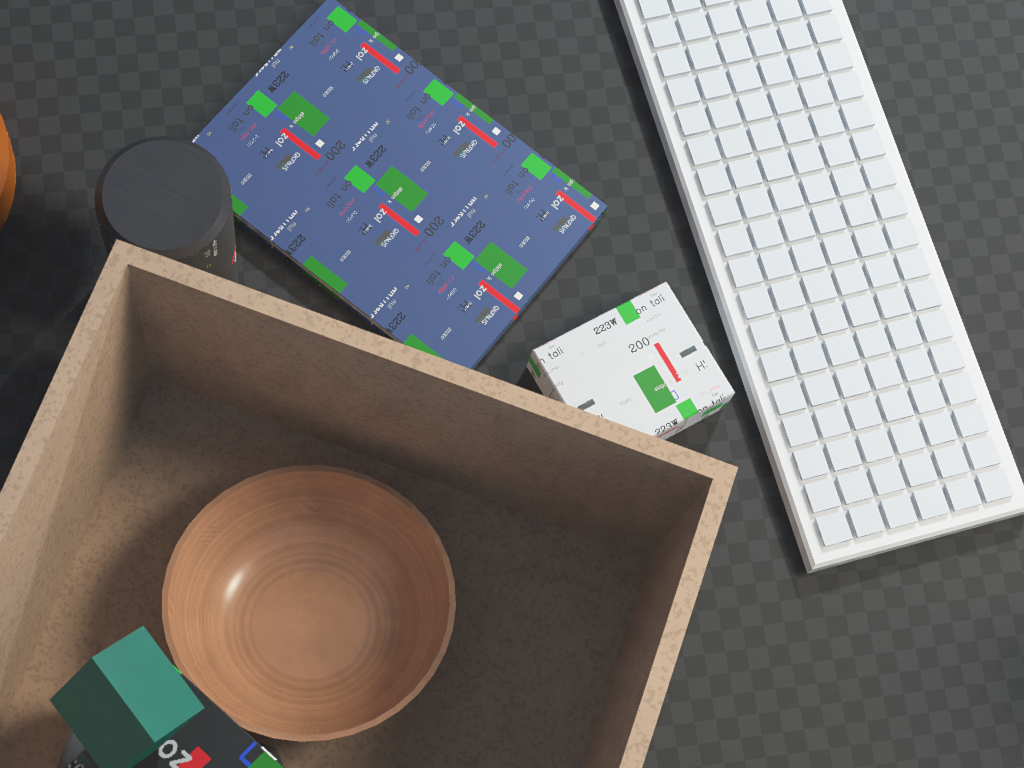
> Roughly how far is the box at (635,367) from the book at (395,189) in the actual scene? A rough figure will do.
17 cm
> What's the depth of the box at (635,367) in this frame? A rough figure will do.
102 cm
> What is the distance between the camera and point (799,497)? A rough figure will do.
102 cm
> Which is nearer to us in this shot, the bowl at (309,602) or the block at (126,701)?
the block
> the depth at the book at (395,189)? A rough figure will do.
106 cm
> please estimate depth for point (824,365)
A rough figure will do.
105 cm
> How far is point (143,97) from where the picture was taken? A rough figure will do.
107 cm
> Camera-to-point (232,354) range? A rough figure will do.
93 cm
